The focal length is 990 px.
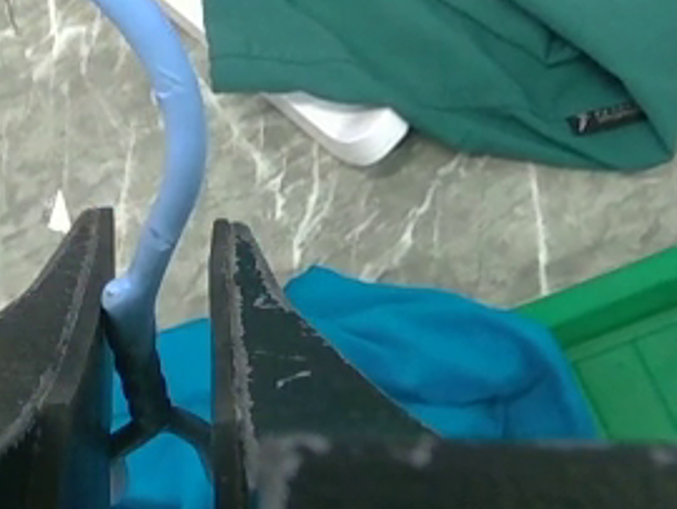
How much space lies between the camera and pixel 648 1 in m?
0.450

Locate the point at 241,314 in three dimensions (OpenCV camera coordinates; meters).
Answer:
(-0.010, 0.006, 0.104)

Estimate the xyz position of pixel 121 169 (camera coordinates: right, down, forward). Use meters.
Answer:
(-0.099, -0.039, 0.438)

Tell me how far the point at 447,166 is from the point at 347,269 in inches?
2.65

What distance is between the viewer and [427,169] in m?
0.451

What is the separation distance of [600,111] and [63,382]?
403mm

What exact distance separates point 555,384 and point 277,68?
0.170 metres

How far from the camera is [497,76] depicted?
1.494 ft

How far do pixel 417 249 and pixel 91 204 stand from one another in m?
0.146

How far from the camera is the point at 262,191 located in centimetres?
44.1

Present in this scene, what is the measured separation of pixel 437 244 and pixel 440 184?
28 mm

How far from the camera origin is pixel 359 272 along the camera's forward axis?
435 mm

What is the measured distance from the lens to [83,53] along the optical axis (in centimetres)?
45.4

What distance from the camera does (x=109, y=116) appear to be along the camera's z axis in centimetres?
44.5

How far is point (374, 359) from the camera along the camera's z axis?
339mm

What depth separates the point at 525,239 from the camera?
446 mm

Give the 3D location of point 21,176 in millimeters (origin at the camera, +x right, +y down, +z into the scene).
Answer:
(-144, -35, 432)
